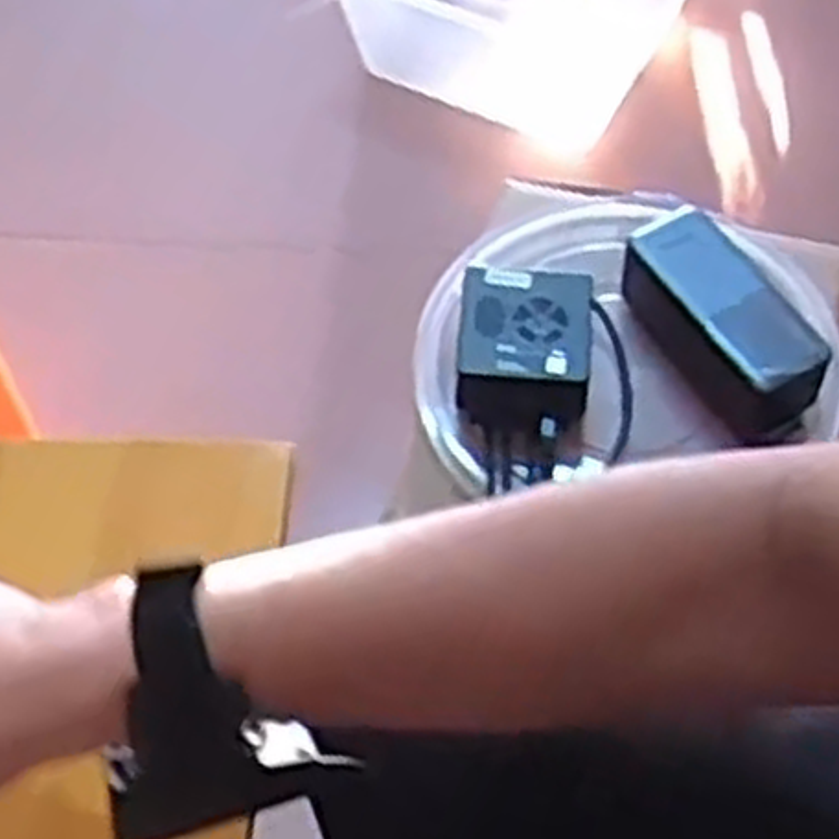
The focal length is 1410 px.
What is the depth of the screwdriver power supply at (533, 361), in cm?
81.3
